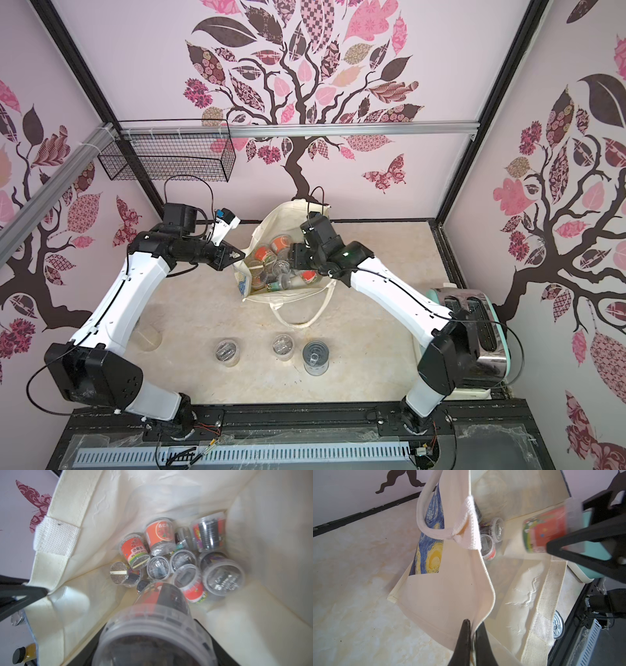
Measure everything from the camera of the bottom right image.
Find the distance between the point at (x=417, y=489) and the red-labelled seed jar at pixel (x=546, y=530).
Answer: 49.5 centimetres
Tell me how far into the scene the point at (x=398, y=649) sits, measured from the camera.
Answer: 27.4 centimetres
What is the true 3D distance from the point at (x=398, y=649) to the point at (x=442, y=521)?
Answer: 31.9 centimetres
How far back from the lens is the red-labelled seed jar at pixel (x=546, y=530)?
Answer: 15.3 centimetres
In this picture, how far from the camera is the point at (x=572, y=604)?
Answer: 44.7 centimetres
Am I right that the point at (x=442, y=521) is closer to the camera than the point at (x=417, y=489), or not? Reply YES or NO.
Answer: YES
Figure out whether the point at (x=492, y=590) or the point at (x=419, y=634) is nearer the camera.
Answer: the point at (x=492, y=590)
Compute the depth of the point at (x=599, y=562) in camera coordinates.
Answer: 11.7 centimetres
